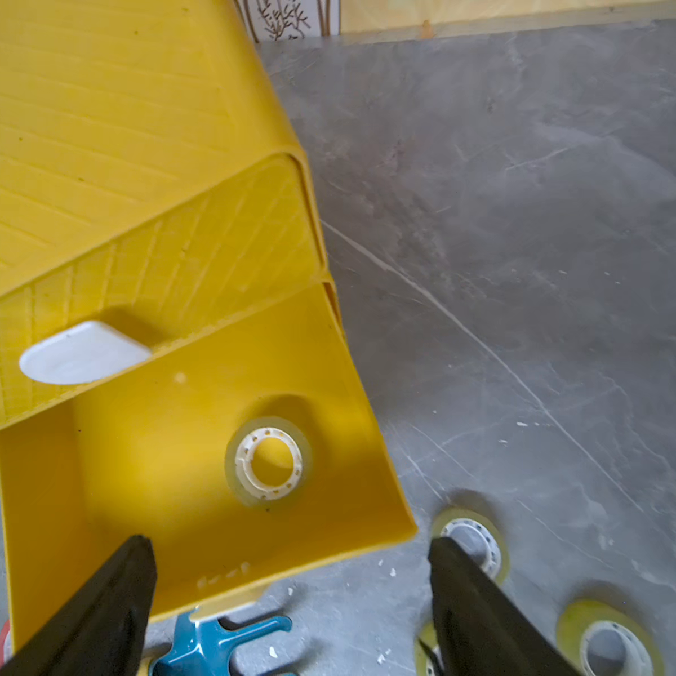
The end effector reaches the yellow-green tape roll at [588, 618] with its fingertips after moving 17.9 cm right, 14.9 cm down and 7.1 cm forward.
